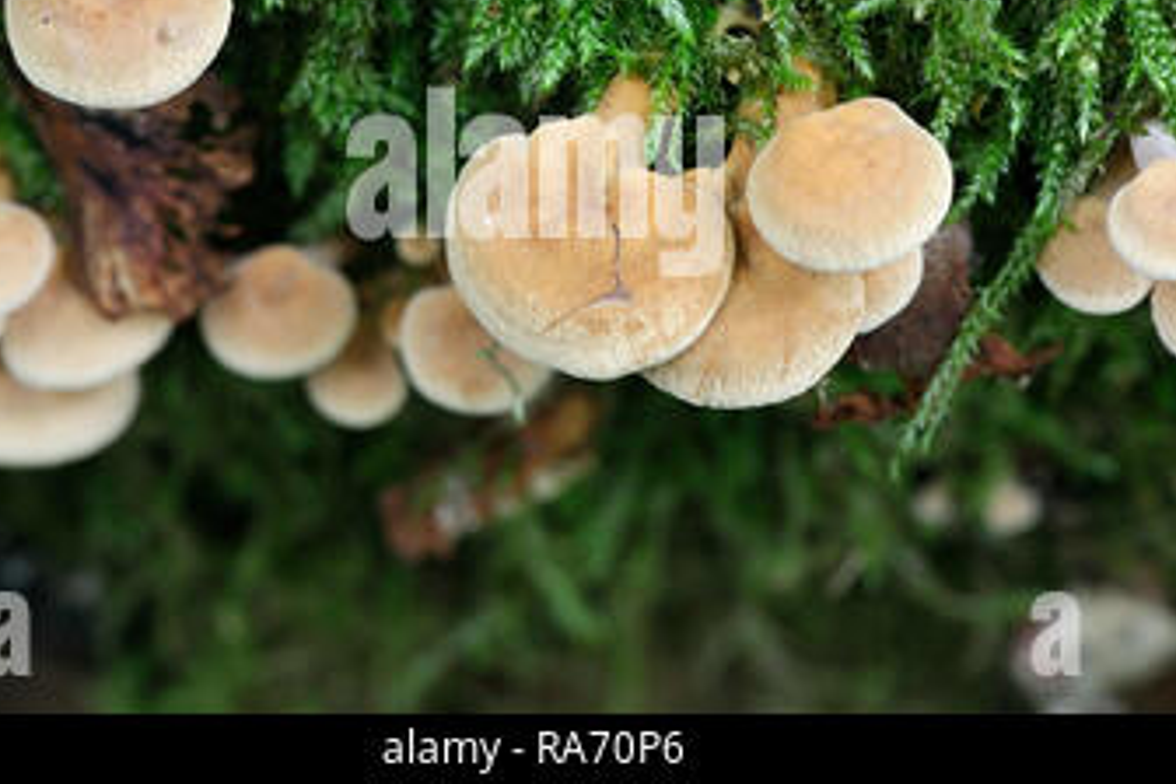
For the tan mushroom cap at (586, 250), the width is 0.9 in.
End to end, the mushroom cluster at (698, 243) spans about 1.6 in.
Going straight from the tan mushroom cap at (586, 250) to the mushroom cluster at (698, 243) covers 0.4 in.
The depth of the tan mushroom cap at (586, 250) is 6.6 in.
